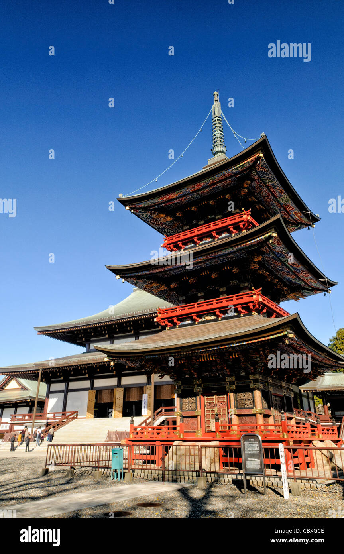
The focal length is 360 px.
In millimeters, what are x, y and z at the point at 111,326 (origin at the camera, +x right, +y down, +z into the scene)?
(-5204, 4291, 31156)

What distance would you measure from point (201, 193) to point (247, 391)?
10.4m

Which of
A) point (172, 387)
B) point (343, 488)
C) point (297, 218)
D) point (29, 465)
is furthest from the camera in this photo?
point (172, 387)

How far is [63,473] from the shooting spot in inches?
579

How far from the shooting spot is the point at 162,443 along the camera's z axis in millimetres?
15461

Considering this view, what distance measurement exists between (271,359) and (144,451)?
7.87 meters

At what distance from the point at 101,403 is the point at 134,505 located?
21770mm

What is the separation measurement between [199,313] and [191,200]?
6.37 metres

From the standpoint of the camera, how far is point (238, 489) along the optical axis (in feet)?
35.6

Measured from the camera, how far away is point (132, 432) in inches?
646

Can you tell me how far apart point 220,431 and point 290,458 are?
3.05m

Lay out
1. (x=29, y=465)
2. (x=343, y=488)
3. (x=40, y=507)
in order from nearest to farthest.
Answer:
(x=40, y=507) → (x=343, y=488) → (x=29, y=465)

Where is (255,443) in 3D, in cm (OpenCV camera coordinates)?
(244, 486, 1052)

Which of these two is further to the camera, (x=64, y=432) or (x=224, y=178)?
(x=64, y=432)

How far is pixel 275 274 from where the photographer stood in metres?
19.6

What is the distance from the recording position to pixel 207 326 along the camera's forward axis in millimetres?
17797

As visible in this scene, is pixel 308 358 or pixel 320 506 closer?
pixel 320 506

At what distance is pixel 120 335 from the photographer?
103 ft

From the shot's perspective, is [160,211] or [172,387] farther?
[172,387]

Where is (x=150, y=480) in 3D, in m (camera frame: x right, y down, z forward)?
(-0.83, 7.65, 13.57)

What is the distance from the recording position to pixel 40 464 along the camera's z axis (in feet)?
60.1

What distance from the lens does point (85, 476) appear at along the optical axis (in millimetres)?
13953

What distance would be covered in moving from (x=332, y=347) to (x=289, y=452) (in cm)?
3238
